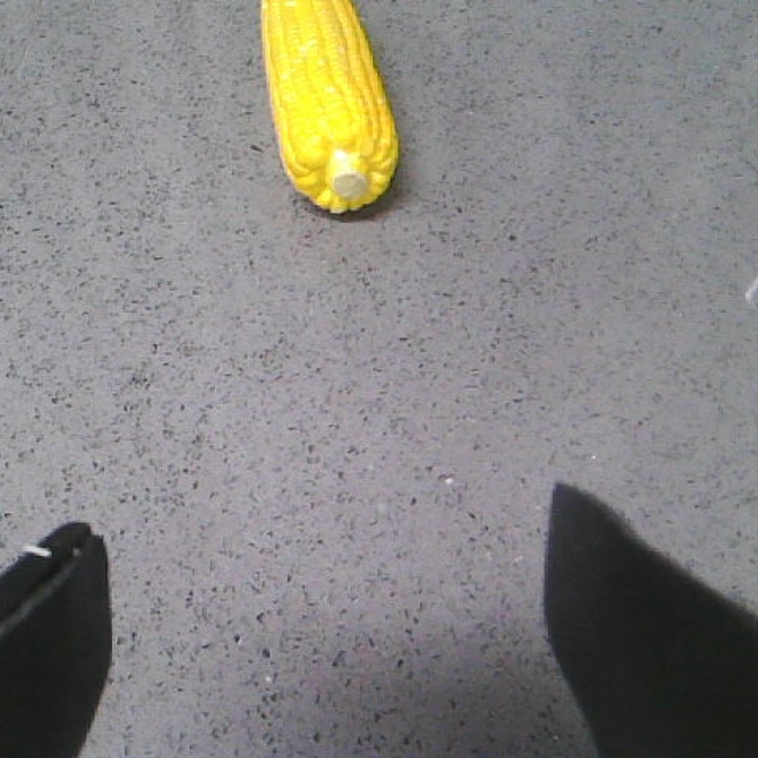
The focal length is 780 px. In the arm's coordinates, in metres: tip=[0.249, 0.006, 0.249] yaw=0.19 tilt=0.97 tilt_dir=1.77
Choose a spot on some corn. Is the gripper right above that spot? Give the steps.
Corn: pixel (333, 122)
Going straight down, the gripper lands at: (347, 744)
Error right in the picture ≈ 0.002 m
Error up in the picture ≈ 0.219 m
Picture right, in the arm's axes = (cos(yaw), sin(yaw)) = (cos(0.19), sin(0.19)) = (0.982, 0.189)
Picture up, in the arm's axes = (-sin(yaw), cos(yaw)) = (-0.189, 0.982)
Move = error right · picture right + error up · picture up = 0.002 · (0.982, 0.189) + 0.219 · (-0.189, 0.982) = (-0.039, 0.215) m
Target = tip + move = (0.249, 0.006) + (-0.039, 0.215) = (0.210, 0.221) m
Distance to move = √((-0.039)² + 0.215²) = 0.219 m
Lined up (within 0.02 m)? 0.219 ≥ 0.02, so no
